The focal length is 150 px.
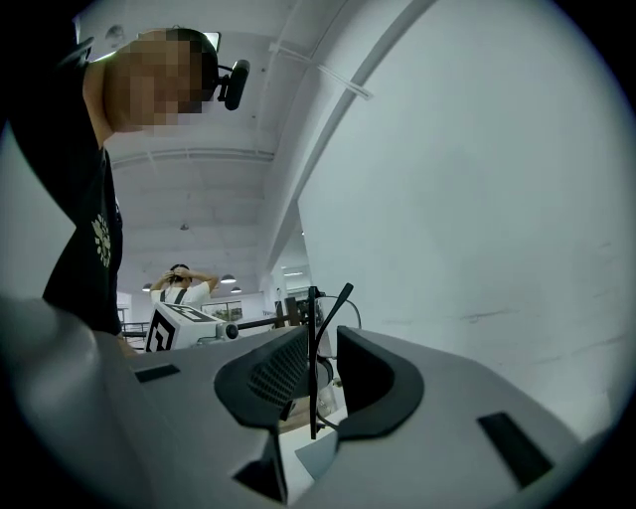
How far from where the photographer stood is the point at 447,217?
0.347 m

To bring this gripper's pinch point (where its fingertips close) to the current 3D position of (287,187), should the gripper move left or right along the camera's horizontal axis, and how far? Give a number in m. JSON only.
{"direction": "left", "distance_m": 0.373}

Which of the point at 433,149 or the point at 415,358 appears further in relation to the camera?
the point at 433,149

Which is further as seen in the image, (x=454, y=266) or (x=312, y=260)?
(x=312, y=260)

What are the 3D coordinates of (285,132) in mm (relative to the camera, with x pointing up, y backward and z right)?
(1588, -1638, -451)

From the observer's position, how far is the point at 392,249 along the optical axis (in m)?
0.536

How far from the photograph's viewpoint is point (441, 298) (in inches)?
14.64

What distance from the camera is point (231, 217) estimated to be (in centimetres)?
386.5

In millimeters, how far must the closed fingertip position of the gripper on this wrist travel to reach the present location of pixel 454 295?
460

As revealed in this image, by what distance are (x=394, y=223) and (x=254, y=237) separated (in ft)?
16.888

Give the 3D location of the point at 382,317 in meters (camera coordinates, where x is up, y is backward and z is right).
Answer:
(-0.275, -0.588, 0.266)

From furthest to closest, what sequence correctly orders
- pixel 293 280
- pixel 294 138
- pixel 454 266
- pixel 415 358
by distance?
pixel 293 280
pixel 294 138
pixel 454 266
pixel 415 358

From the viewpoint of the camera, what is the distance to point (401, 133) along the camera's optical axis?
42.5cm

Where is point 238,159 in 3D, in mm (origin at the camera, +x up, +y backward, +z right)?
(1517, -2019, -1323)

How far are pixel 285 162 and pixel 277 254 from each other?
68.01 inches

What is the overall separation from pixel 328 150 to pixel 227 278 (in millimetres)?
5671

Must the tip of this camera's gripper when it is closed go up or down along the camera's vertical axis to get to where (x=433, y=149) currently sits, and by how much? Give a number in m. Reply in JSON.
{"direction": "up", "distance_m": 0.374}

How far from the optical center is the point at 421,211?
418mm

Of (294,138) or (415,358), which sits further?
(294,138)

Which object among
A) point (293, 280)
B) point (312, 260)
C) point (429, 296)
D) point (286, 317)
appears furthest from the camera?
point (293, 280)

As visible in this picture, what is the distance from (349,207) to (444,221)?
0.463 m

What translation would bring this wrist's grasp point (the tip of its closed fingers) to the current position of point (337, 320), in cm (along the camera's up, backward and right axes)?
(-37.8, -80.5, 11.8)

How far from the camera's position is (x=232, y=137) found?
1.684m

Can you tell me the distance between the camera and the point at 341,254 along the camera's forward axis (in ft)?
2.744

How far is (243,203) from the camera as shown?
3.335m

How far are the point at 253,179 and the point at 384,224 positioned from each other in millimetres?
3158

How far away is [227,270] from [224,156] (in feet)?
14.878
